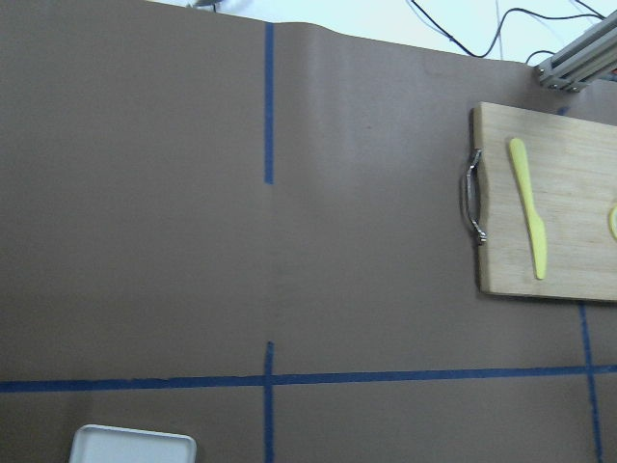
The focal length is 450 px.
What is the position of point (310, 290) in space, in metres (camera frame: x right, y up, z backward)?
(0.002, -0.061, -0.484)

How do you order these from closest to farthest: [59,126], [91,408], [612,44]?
[91,408], [59,126], [612,44]

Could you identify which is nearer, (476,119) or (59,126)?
(59,126)

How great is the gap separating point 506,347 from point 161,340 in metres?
0.39

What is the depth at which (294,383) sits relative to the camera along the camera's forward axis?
1.521 ft

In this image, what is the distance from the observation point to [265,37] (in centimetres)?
52.0

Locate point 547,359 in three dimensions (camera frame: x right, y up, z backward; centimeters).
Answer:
(28.8, -15.1, -54.1)

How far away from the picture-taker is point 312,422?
461mm

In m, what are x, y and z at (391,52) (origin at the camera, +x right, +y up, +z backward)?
(0.103, 0.226, -0.559)

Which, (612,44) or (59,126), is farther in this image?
(612,44)

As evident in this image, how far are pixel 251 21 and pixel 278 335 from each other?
1.170 feet

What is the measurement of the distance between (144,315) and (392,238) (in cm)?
28.0

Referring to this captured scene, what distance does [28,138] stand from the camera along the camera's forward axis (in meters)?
0.44

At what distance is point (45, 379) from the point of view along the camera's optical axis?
0.41 m

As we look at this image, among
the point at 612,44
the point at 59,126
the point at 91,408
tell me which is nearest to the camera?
the point at 91,408

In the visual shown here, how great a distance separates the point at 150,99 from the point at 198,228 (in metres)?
0.15

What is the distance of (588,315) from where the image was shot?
0.57 m

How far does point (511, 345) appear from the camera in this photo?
0.53m

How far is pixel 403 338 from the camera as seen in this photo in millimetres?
501

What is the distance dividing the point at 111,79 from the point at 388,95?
1.033 feet

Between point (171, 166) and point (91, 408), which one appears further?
point (171, 166)

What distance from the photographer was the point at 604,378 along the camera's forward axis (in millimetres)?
556

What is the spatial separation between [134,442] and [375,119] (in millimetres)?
429
